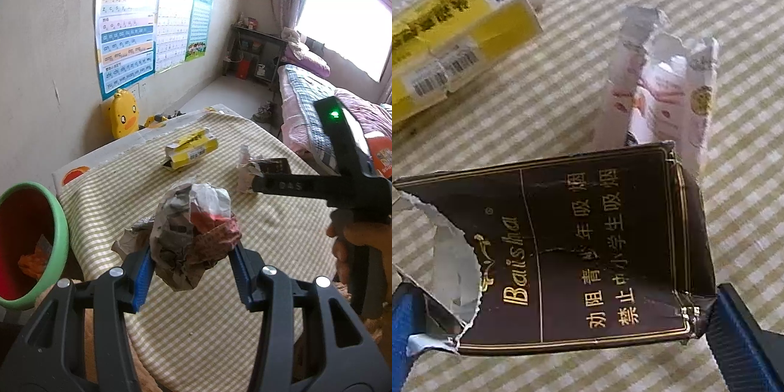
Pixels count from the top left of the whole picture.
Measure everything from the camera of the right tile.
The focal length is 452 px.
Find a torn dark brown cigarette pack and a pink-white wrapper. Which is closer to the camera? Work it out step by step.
Torn dark brown cigarette pack: pixel (586, 261), depth ≈ 10.9 cm
Pink-white wrapper: pixel (659, 86), depth ≈ 20.8 cm
Compare the depths: 10.9 < 20.8
Answer: torn dark brown cigarette pack
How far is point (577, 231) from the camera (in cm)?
10.8
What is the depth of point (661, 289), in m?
0.10
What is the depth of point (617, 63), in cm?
21.6
